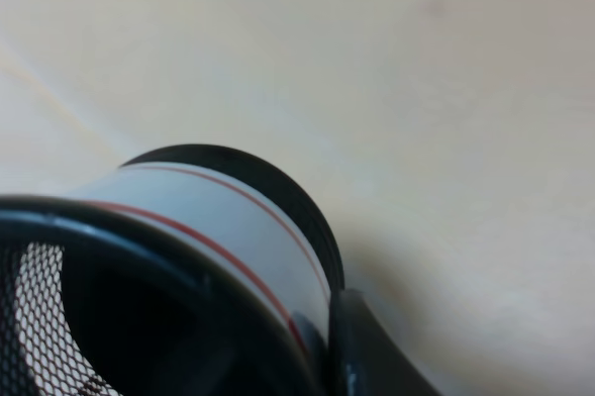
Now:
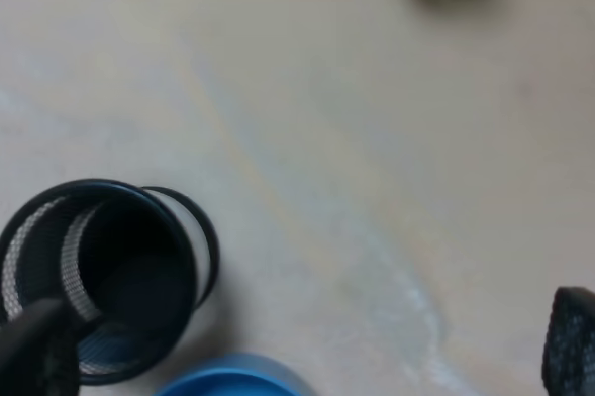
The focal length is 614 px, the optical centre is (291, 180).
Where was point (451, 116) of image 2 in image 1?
[364, 73]
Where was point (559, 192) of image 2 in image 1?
[517, 138]
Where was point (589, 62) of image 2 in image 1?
out of view
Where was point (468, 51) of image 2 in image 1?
out of view
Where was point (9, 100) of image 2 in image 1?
out of view
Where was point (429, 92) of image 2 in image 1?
[333, 49]
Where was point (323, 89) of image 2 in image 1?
[208, 74]
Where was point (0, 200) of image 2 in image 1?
out of view
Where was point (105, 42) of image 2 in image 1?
out of view
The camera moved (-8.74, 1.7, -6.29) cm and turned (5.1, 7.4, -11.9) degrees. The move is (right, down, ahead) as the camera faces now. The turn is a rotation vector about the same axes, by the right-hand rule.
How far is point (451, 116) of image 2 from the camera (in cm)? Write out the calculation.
Same point in image 1: (364, 73)
Lens distortion: small
With the camera's turn undone = (364, 73) rotated by (-5.1, -7.4, 11.9) degrees = (299, 138)
Shift in x = 299 − 451 = -152 px
Pixels from centre = 299 − 291 = 8 px
Depth = (focal length × move right − pixels from centre × move ahead) / shift = (614 × (-8.74) − 8 × (-6.29)) / (-152) = (-5366.36 − (-50.32)) / (-152) = -5316.04 / (-152) = 35.0 cm
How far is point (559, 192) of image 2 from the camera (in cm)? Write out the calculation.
Same point in image 1: (517, 138)
Lens distortion: small
With the camera's turn undone = (517, 138) rotated by (-5.1, -7.4, 11.9) degrees = (429, 231)
Shift in x = 429 − 559 = -130 px
Pixels from centre = 429 − 291 = 138 px
Depth = (focal length × move right − pixels from centre × move ahead) / shift = (614 × (-8.74) − 138 × (-6.29)) / (-130) = (-5366.36 − (-868.02)) / (-130) = -4498.34 / (-130) = 34.6 cm
